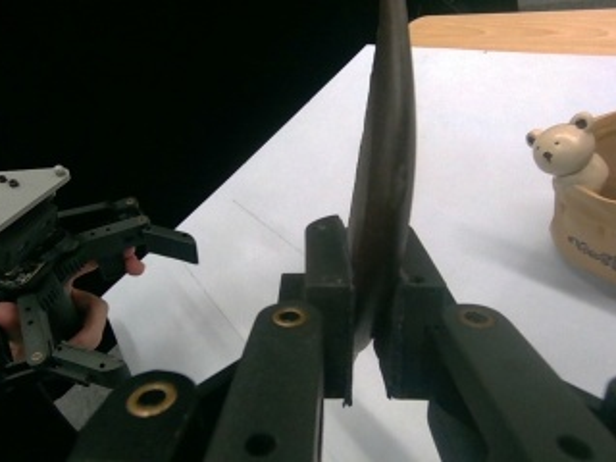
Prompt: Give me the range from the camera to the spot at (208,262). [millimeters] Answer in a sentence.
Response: The camera is separated from the spot at (208,262) by 463 millimeters.

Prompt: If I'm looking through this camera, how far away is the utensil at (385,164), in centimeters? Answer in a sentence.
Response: The camera is separated from the utensil at (385,164) by 7.3 centimeters.

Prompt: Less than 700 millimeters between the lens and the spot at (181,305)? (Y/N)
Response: Y

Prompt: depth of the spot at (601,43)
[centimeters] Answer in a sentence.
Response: Looking through the camera, the spot at (601,43) is about 39.7 centimeters away.

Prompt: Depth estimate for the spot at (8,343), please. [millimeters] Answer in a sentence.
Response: The range from the camera to the spot at (8,343) is 244 millimeters.

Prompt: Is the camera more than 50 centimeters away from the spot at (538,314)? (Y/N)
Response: N

